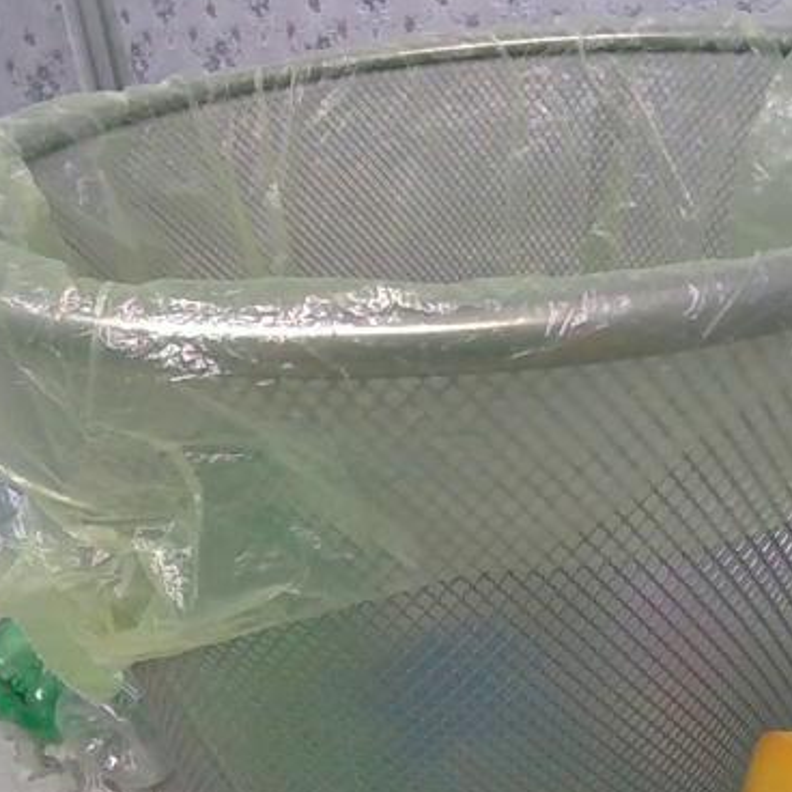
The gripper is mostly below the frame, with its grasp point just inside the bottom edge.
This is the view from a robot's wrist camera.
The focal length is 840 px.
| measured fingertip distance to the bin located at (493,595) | 5.6 cm. |
